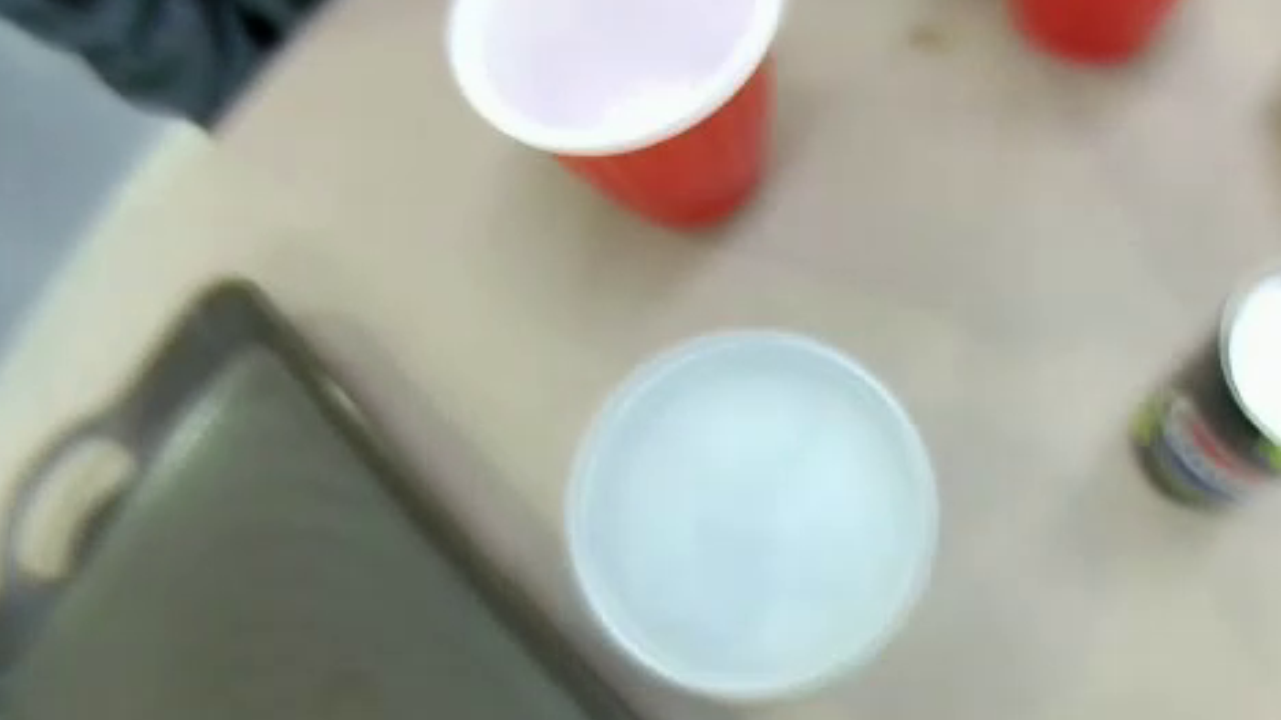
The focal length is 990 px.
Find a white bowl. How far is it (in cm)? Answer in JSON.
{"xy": [754, 513], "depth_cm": 34.7}
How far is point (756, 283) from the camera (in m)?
0.358
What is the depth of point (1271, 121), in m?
0.342
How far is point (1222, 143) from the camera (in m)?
0.343
